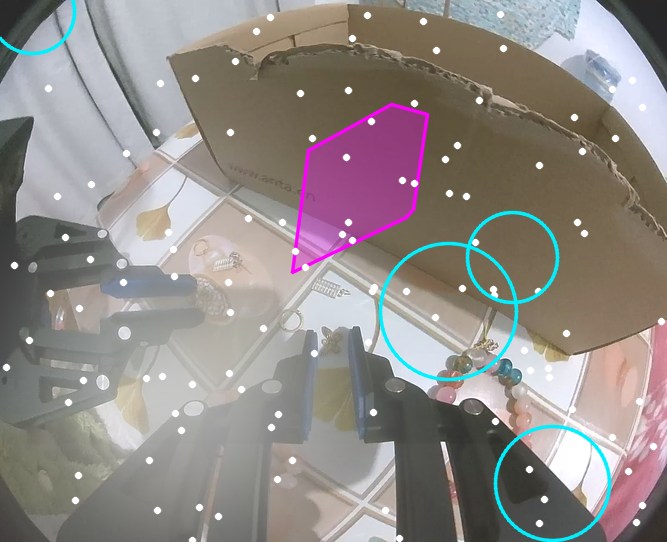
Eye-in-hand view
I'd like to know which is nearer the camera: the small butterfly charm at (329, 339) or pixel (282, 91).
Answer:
Looking at the small butterfly charm at (329, 339) and pixel (282, 91), what sits nearer the lens is pixel (282, 91).
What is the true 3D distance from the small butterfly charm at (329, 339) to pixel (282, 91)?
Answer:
The real-world distance between the small butterfly charm at (329, 339) and pixel (282, 91) is approximately 0.119 m.
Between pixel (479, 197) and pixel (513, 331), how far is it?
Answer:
The distance of pixel (513, 331) from pixel (479, 197) is about 0.097 m.
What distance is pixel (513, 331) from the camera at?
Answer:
Judging by eye, pixel (513, 331) is 0.124 m from the camera.
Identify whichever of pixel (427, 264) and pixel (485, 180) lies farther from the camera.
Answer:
Measured from the camera, the farther of pixel (427, 264) and pixel (485, 180) is pixel (427, 264).
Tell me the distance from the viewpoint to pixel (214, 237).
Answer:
The camera is separated from pixel (214, 237) by 0.165 m.
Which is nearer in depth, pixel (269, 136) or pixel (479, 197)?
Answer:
When pixel (269, 136) and pixel (479, 197) are compared by distance to the camera, the closer is pixel (479, 197).
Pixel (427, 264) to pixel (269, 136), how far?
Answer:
Pixel (427, 264) and pixel (269, 136) are 0.108 m apart.
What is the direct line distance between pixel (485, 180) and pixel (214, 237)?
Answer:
Taking depth into account, pixel (485, 180) and pixel (214, 237) are 0.163 m apart.
